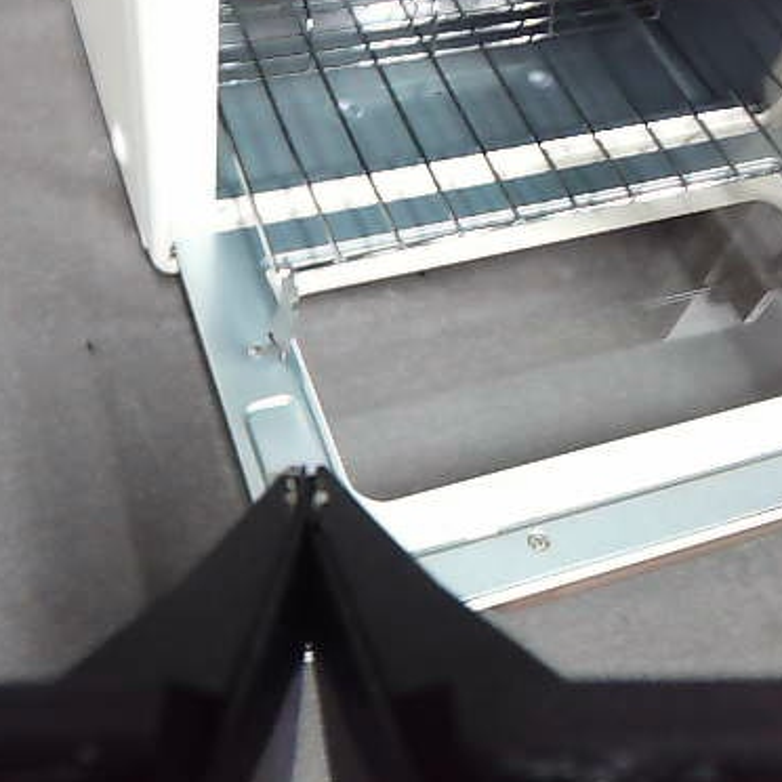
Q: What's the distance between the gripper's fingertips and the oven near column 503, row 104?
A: Something like 37.1 centimeters.
